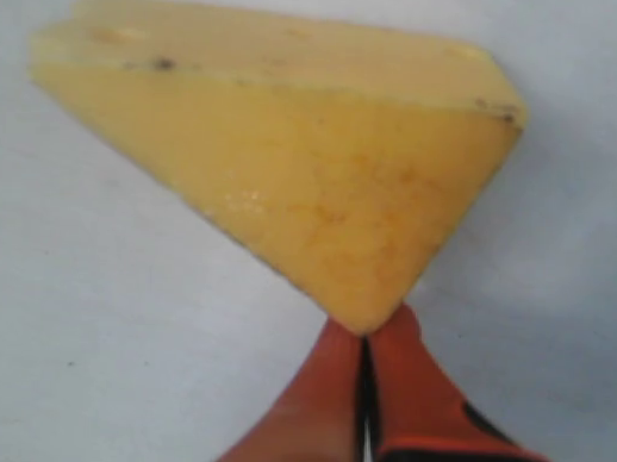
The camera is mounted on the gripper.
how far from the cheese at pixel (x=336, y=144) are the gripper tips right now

The cheese at pixel (x=336, y=144) is 0.053 meters away.

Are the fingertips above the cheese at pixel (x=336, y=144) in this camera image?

No.

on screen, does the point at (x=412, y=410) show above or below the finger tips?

The point at (x=412, y=410) appears below the finger tips in the camera image.

